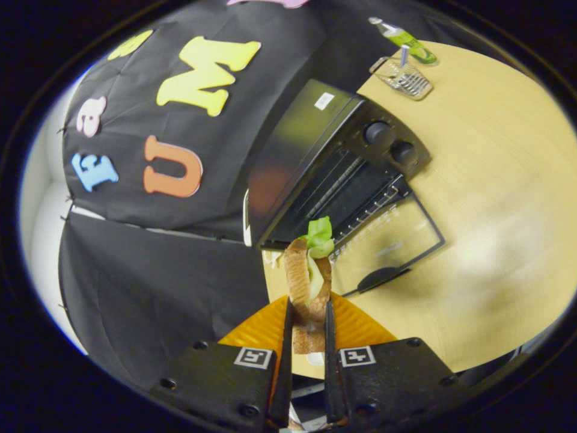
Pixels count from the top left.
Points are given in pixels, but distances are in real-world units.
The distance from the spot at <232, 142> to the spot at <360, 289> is 67.3 cm.
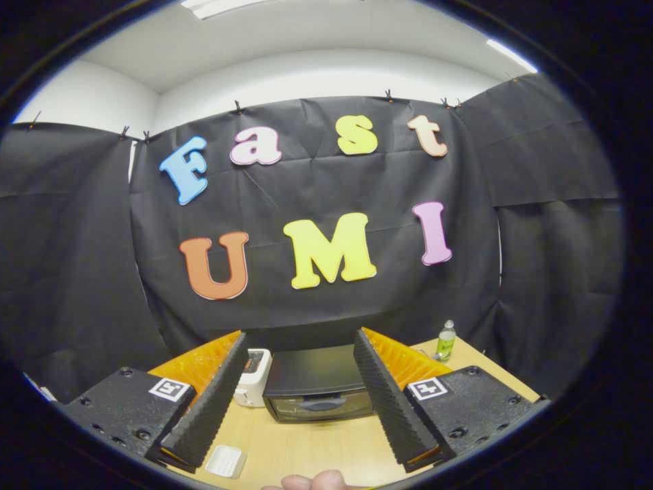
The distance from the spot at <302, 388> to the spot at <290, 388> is 2.8 cm.
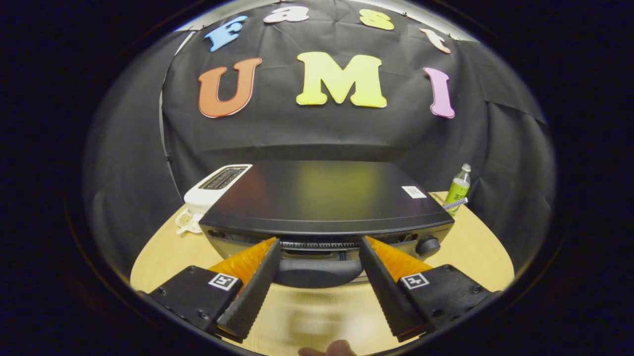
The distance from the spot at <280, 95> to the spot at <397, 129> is 47.7 cm.
